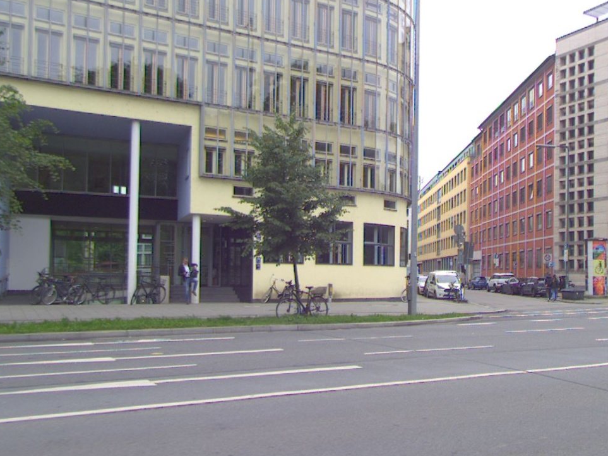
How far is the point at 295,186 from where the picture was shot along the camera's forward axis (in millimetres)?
17422

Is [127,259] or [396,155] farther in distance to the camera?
[396,155]

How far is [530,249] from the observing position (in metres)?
58.4

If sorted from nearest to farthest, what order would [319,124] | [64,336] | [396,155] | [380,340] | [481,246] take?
[380,340], [64,336], [319,124], [396,155], [481,246]

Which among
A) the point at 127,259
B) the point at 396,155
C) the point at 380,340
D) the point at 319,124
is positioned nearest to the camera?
the point at 380,340

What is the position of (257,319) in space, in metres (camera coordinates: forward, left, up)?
(15.90, 1.16, -2.25)

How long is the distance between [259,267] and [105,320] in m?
12.4

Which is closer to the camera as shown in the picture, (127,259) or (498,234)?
(127,259)

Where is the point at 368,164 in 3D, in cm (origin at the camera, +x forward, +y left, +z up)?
(2980, -312, 291)

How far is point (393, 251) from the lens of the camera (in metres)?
30.6

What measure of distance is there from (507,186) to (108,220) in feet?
157

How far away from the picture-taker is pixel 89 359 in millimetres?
9133

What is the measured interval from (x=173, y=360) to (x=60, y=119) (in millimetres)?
20729

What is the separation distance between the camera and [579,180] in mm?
52179

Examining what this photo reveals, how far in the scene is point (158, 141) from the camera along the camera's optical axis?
30368 mm

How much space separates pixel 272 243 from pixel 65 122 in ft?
46.9

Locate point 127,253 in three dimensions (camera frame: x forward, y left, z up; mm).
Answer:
(24555, 6772, -975)

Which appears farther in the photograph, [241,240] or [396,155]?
[396,155]

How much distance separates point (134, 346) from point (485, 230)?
7000cm

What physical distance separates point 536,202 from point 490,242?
16.8 m

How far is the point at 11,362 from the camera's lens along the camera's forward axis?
8461 millimetres

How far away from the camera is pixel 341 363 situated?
8292 mm

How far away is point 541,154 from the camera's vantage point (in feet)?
185
